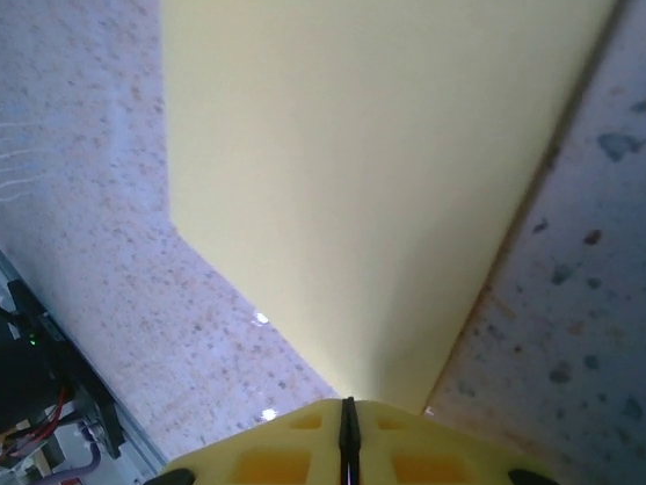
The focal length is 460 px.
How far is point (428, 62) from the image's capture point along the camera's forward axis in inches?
2.55

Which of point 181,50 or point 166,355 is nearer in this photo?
point 181,50

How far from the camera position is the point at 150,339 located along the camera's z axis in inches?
8.11

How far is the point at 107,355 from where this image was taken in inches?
11.09

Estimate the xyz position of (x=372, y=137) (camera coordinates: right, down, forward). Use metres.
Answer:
(0.008, -0.018, 0.077)

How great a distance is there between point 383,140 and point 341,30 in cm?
1.9

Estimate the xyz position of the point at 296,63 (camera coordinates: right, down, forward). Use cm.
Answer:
(-0.5, -3.3, 8.4)

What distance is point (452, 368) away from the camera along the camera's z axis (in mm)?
81

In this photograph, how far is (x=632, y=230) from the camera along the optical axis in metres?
0.053

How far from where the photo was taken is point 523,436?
7.5 cm

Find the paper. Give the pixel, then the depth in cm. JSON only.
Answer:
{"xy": [364, 144], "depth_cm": 7.8}

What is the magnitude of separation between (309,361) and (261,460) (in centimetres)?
4.6

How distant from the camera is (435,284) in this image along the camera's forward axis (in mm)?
78

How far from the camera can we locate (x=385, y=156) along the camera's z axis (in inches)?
3.00

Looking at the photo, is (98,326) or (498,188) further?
(98,326)

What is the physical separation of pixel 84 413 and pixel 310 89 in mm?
383

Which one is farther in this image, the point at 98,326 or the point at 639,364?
the point at 98,326
